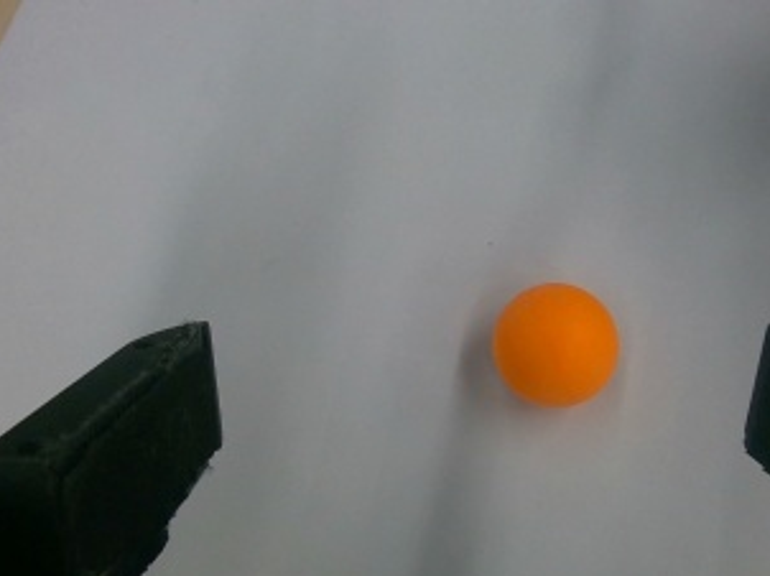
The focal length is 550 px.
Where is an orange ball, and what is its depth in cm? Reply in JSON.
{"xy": [554, 332], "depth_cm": 16.1}
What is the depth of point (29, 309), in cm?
21.6
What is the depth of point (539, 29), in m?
0.24
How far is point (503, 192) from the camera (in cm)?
21.8
